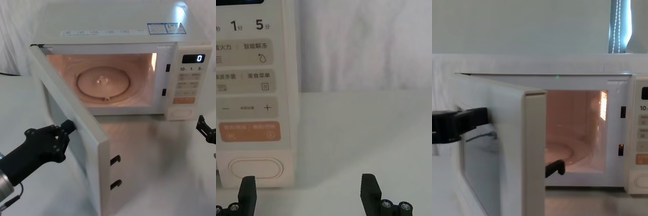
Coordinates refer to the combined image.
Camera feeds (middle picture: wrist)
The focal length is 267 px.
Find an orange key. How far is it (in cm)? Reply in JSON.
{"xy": [250, 132], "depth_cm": 25.7}
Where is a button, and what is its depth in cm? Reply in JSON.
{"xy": [256, 168], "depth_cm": 27.8}
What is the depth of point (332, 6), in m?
0.527
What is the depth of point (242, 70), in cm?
22.9
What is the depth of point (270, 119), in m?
0.250
